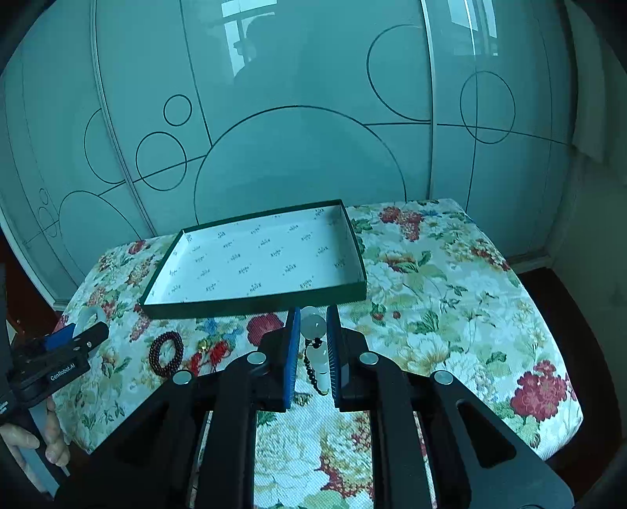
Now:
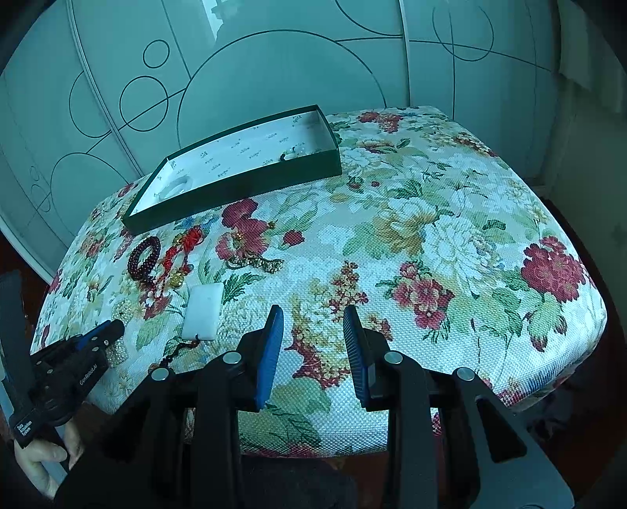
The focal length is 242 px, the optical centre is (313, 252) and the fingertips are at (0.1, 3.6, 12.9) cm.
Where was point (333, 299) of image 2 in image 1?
[355, 434]
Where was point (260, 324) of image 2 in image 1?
[293, 449]
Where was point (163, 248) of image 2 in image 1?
[187, 349]
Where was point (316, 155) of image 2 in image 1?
[344, 286]
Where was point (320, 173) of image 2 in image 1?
[346, 299]
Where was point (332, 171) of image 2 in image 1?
[357, 297]
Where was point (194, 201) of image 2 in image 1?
[217, 307]
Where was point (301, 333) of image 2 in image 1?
[327, 459]
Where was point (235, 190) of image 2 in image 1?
[260, 306]
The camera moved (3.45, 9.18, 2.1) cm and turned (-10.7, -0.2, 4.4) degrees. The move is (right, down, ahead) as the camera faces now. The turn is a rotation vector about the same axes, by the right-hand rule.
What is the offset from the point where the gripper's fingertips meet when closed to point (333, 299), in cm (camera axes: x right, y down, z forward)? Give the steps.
In image 1: (355, 434)
Lens distortion: too large to triangulate
Estimated depth ≈ 17.7 cm
Right of the camera = (x - centre x) · depth / focal length = (333 - 313) · 17.7 / 242 = 1.5 cm
Down from the camera = (y - centre y) · depth / focal length = (299 - 252) · 17.7 / 242 = 3.4 cm
Offset = (right, down, depth) - fingertips = (1.5, 3.4, 17.7) - (0.1, 3.6, 12.9) = (1.4, -0.2, 4.8) cm
Between the fingers? no
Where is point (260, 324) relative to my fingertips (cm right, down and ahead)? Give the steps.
In image 1: (293, 449)
Lens distortion: too large to triangulate
Estimated depth ≈ 17.5 cm
Right of the camera ≈ -4.0 cm
Down from the camera ≈ 5.5 cm
Offset = (right, down, depth) - fingertips = (-4.0, 5.5, 17.5) - (0.1, 3.6, 12.9) = (-4.1, 1.9, 4.6) cm
Between the fingers? no
